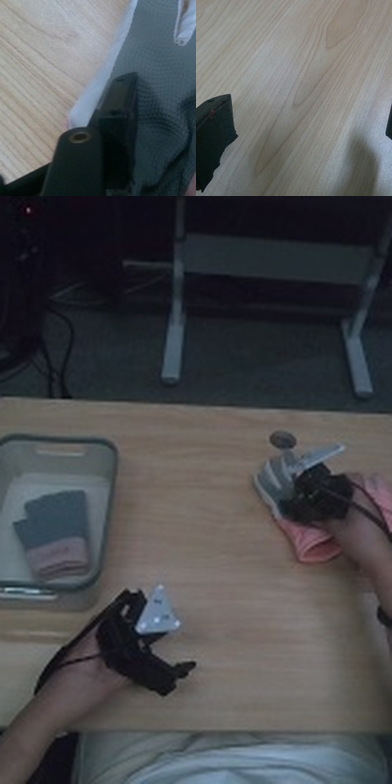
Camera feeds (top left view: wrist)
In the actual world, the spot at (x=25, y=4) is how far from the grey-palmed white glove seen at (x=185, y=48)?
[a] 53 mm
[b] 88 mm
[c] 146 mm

b

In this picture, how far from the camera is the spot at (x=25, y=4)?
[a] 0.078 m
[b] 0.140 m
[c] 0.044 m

b

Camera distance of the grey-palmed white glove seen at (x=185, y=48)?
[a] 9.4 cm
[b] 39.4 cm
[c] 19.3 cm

a

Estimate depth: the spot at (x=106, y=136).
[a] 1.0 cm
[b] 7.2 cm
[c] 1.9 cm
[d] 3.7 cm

b

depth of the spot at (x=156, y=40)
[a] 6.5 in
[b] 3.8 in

b

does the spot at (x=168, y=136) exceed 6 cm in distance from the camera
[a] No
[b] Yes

b

